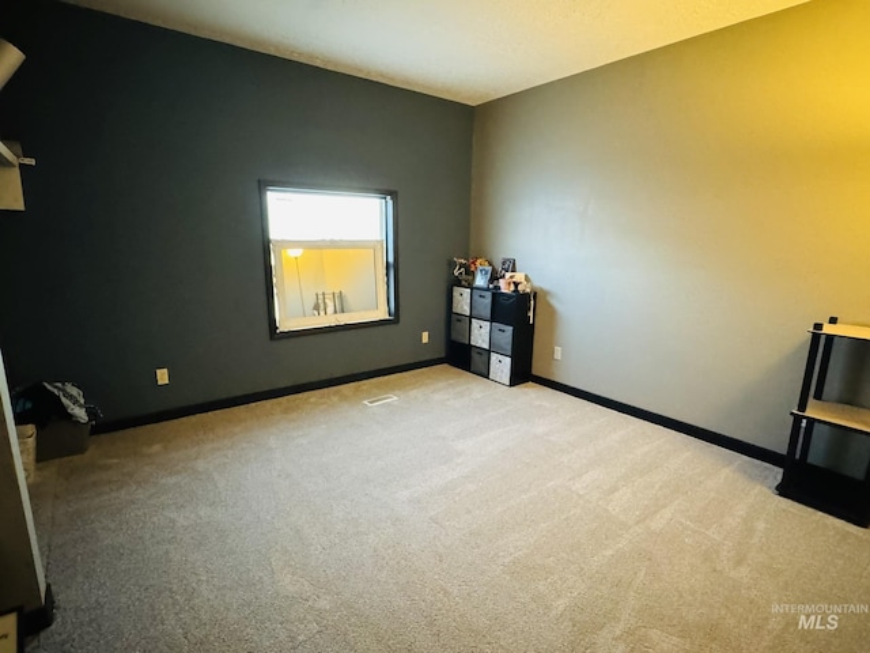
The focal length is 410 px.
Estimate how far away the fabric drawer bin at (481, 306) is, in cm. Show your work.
Endpoints: (482, 289), (480, 319)
Real span ≈ 28.8 cm
Span in pixels = √((482 − 480)² + (319 − 289)²) = 30 px
Distance from the camera = focal length × real span ÷ span in pixels = 410 × 28.8 ÷ 30 = 393.6 cm
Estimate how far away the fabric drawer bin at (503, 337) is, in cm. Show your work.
Endpoints: (501, 324), (501, 354)
Real span ≈ 28.3 cm
Span in pixels = 354 − 324 = 30 px
Distance from the camera = focal length × real span ÷ span in pixels = 410 × 28.3 ÷ 30 = 386.8 cm
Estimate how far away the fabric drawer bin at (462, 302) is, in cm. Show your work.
Endpoints: (461, 286), (461, 315)
Real span ≈ 28.7 cm
Span in pixels = 315 − 286 = 29 px
Distance from the camera = focal length × real span ÷ span in pixels = 410 × 28.7 ÷ 29 = 405.8 cm
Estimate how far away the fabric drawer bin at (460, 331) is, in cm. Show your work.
Endpoints: (460, 315), (459, 343)
Real span ≈ 28.8 cm
Span in pixels = √((460 − 459)² + (343 − 315)²) = 28 px
Distance from the camera = focal length × real span ÷ span in pixels = 410 × 28.8 ÷ 28 = 421.7 cm
